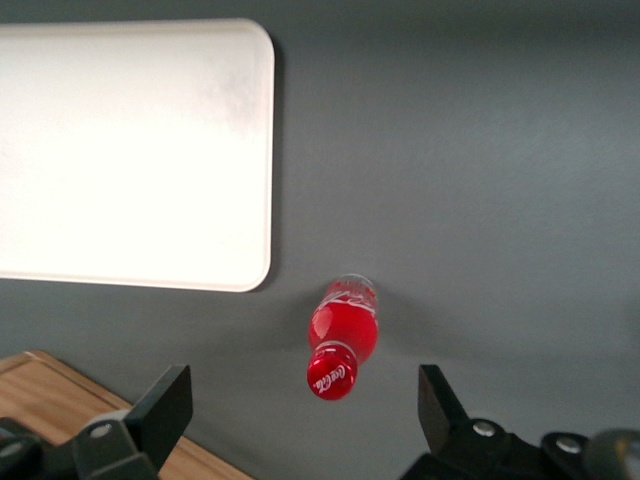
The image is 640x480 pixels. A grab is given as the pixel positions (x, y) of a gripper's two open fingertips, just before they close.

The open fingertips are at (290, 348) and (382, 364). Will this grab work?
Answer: Yes

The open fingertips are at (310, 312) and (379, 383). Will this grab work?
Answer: Yes

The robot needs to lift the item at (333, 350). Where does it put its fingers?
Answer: [[297, 347], [375, 366]]

